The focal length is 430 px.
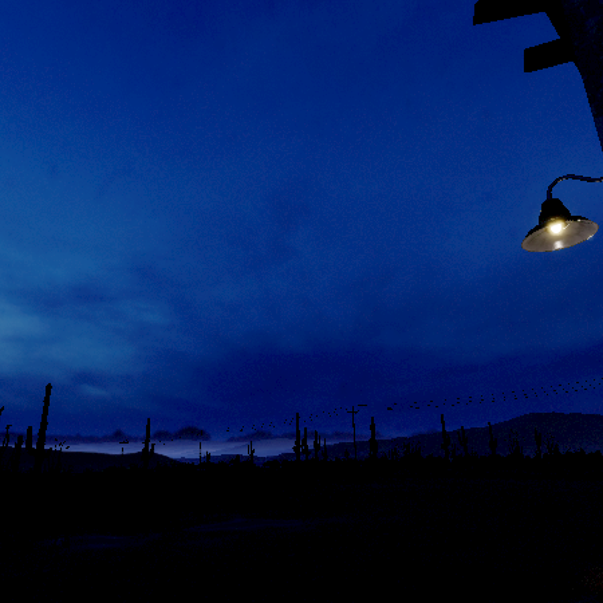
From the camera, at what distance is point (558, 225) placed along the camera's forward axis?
3.17m

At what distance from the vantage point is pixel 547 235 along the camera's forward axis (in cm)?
330

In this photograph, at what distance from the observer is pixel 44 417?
37.8 meters

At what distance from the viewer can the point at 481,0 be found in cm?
267

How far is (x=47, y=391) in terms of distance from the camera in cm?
3859

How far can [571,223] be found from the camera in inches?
124
